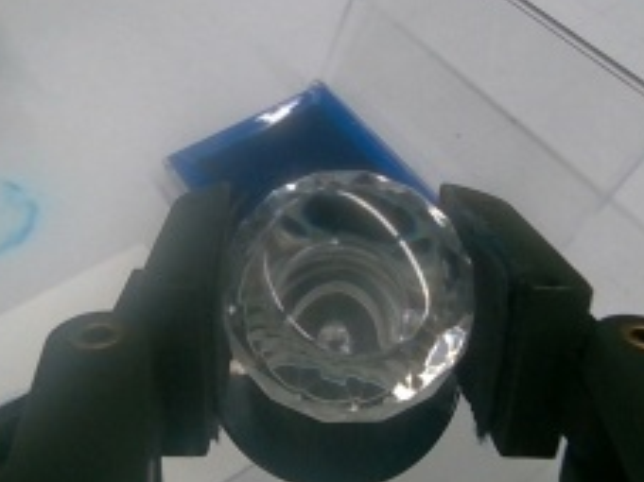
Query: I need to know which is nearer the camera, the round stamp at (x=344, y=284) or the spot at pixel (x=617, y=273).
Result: the round stamp at (x=344, y=284)
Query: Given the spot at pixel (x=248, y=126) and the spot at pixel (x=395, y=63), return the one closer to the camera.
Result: the spot at pixel (x=248, y=126)
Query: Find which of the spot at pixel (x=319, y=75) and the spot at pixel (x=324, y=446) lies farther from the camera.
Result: the spot at pixel (x=319, y=75)
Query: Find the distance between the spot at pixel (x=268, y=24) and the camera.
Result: 13.6 in
